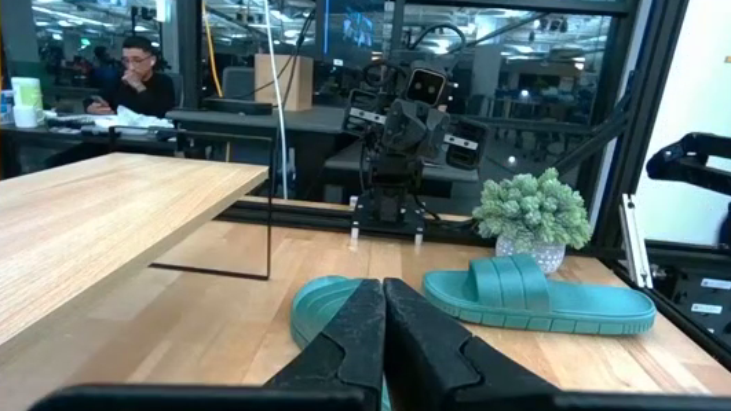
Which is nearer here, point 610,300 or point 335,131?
point 610,300

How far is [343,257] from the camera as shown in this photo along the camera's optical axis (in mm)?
654

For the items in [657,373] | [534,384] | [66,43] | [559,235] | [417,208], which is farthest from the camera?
[66,43]

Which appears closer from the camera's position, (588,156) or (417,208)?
(588,156)

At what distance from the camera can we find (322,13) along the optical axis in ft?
3.055

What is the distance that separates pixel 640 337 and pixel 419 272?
0.269 meters

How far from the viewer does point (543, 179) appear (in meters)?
0.642

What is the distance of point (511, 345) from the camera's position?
1.525 ft

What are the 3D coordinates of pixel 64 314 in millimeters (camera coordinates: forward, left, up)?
(190, 135, -49)

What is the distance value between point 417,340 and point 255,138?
3.418 ft

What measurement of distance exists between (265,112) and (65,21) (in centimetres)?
289.9

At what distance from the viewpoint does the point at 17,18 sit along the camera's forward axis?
121.26 inches

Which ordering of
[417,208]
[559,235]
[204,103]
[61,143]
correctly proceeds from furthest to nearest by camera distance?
[61,143] → [204,103] → [417,208] → [559,235]

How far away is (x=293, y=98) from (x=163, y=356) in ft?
3.377

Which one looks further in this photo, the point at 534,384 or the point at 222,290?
the point at 222,290

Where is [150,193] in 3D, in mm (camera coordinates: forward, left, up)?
(373, 185, 11)

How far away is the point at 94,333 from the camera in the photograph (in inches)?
16.20

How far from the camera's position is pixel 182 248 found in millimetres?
632

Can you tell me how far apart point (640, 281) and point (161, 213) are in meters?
0.648

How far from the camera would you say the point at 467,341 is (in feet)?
0.232

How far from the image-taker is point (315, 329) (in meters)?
0.399

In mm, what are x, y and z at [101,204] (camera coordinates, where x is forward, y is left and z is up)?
(332, 204, 1)

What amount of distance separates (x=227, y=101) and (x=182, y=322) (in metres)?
0.861
